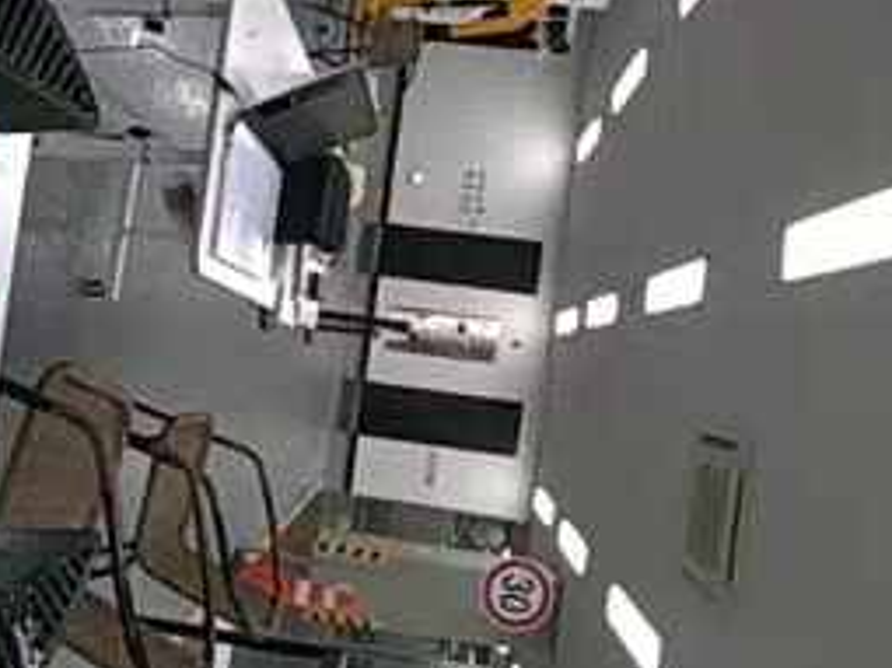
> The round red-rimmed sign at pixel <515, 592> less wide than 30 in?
yes
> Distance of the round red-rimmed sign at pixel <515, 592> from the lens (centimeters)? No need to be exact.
Around 479 cm.
